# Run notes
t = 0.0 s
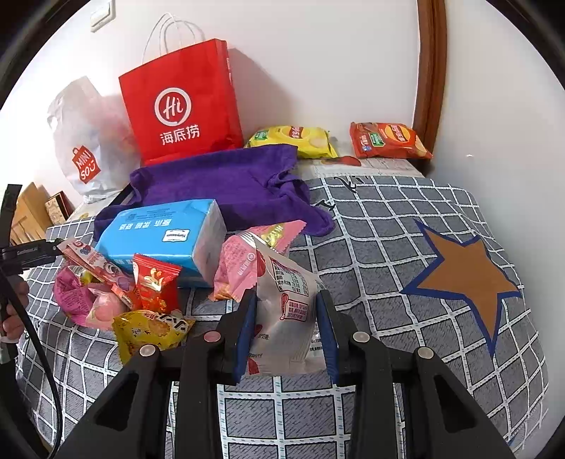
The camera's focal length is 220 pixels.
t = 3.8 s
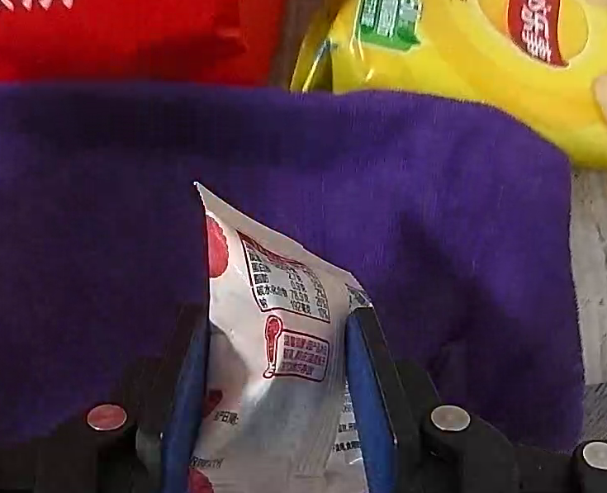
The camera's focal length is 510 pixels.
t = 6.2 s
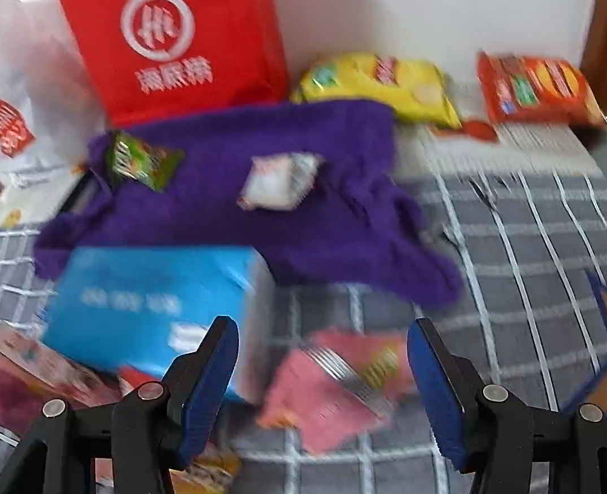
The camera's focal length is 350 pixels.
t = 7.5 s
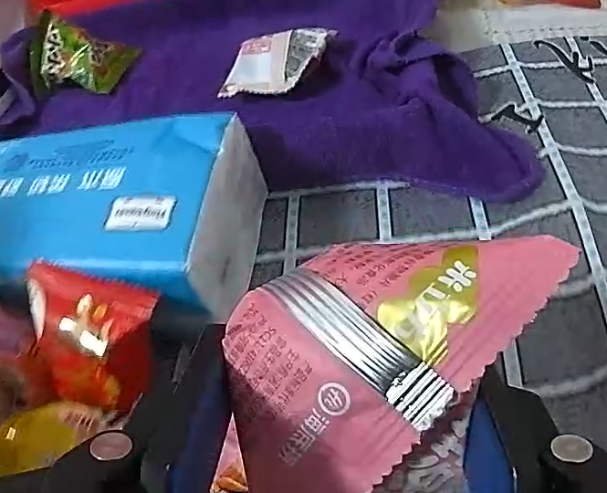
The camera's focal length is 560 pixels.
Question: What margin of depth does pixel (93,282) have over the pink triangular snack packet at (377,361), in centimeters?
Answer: 10.0 centimetres

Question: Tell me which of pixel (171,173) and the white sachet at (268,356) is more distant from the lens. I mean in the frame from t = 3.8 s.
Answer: pixel (171,173)

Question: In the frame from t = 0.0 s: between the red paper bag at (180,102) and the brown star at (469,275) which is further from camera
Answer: the red paper bag

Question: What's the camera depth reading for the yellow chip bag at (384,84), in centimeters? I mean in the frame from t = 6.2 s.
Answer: 35.6 centimetres

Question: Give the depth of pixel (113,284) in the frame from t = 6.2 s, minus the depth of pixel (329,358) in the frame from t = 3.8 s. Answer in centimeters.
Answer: 8.4 centimetres

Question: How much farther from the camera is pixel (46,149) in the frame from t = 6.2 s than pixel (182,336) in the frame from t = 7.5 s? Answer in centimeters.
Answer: 14.5 centimetres

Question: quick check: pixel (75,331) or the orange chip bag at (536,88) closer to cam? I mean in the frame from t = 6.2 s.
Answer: pixel (75,331)

